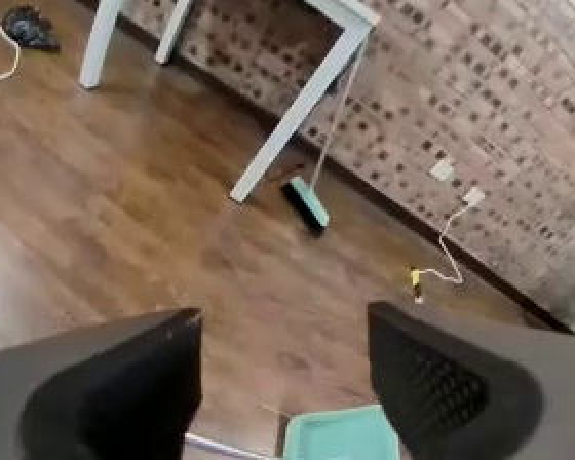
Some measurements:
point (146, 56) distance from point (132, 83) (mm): 293
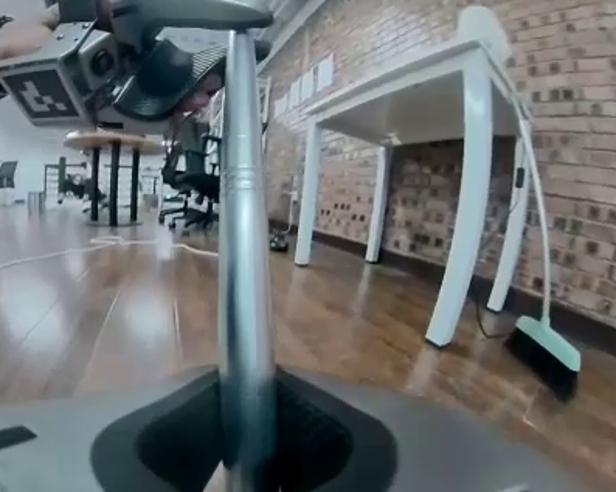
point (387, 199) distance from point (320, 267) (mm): 587
